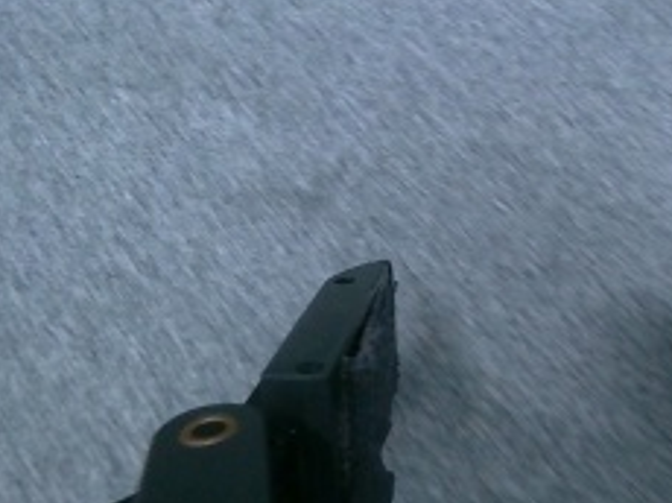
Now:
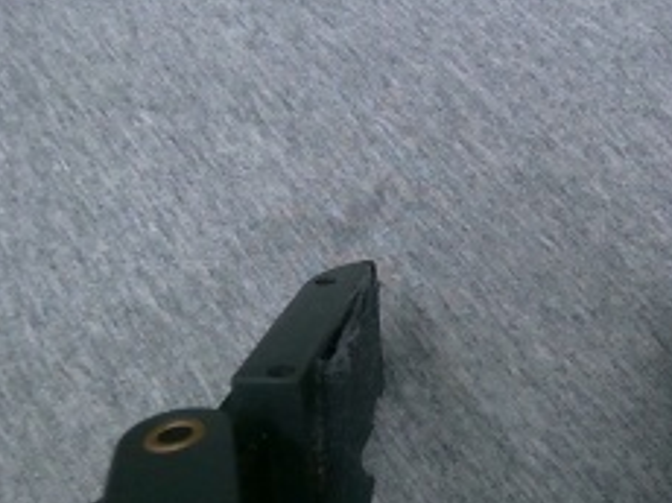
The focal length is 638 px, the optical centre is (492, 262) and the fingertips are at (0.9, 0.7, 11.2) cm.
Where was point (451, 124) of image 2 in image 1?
[411, 98]
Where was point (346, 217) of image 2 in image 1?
[311, 187]
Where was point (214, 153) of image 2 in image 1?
[187, 128]
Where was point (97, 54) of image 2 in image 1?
[72, 33]
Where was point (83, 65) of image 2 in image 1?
[59, 45]
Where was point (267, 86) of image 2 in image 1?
[236, 63]
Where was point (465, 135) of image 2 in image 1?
[424, 108]
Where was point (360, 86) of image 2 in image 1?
[325, 63]
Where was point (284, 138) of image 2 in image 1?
[254, 114]
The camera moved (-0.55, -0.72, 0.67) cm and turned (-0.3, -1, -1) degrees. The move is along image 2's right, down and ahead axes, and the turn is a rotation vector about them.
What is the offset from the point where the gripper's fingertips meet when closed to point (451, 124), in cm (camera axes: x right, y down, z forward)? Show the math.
In image 1: (411, 98)
Lens distortion: small
Without the rotation = (411, 98) rotated by (0.3, 1, 1) degrees = (425, 93)
Disparity in y = 93 - 124 = -31 px
Pixels from centre = 93 - 262 = -169 px
Depth = (focal length · move down - pixels from centre · move ahead) / disparity = (638 · (-0.72) - (-169) · 0.67) / (-31) = (-459.36 - (-113.23)) / (-31) = -346.13 / (-31) = 11.2 cm
Right of the camera = (x - centre x) · depth / focal length = (451 - 492) · 11.2 / 638 = -0.7 cm
Down from the camera = (y - centre y) · depth / focal length = (124 - 262) · 11.2 / 638 = -2.4 cm
Offset = (right, down, depth) - fingertips = (-0.7, -2.4, 11.2) - (0.9, 0.7, 11.2) = (-1.6, -3.1, 0.0) cm
Is that point where the fingertips would close? no
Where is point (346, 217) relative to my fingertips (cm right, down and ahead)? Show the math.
In image 1: (311, 187)
Lens distortion: small
Without the rotation = (311, 187) rotated by (0.3, 1, 1) degrees = (324, 181)
Disparity in y = 181 - 217 = -36 px
Pixels from centre = 181 - 262 = -81 px
Depth = (focal length · move down - pixels from centre · move ahead) / disparity = (638 · (-0.72) - (-81) · 0.67) / (-36) = (-459.36 - (-54.27)) / (-36) = -405.09 / (-36) = 11.3 cm
Right of the camera = (x - centre x) · depth / focal length = (346 - 492) · 11.3 / 638 = -2.6 cm
Down from the camera = (y - centre y) · depth / focal length = (217 - 262) · 11.3 / 638 = -0.8 cm
Offset = (right, down, depth) - fingertips = (-2.6, -0.8, 11.3) - (0.9, 0.7, 11.2) = (-3.5, -1.5, 0.1) cm
Is that point where the fingertips would close? maybe
